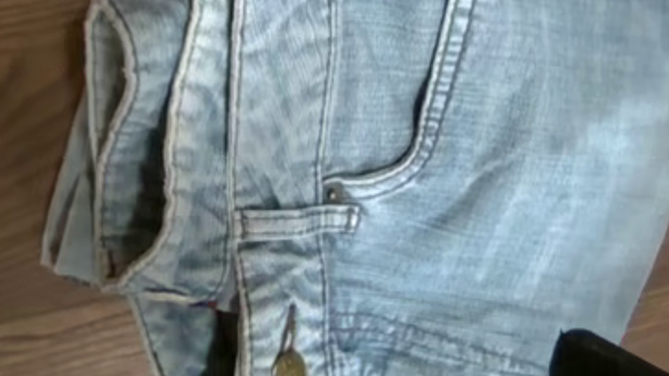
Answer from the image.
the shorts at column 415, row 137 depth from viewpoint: 0.261 metres
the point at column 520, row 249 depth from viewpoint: 0.308 metres
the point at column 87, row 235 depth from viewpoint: 0.273 metres
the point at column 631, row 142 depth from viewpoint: 0.316 metres
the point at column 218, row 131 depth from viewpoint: 0.212 metres
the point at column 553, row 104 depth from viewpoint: 0.287 metres
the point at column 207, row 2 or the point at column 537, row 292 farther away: The point at column 537, row 292
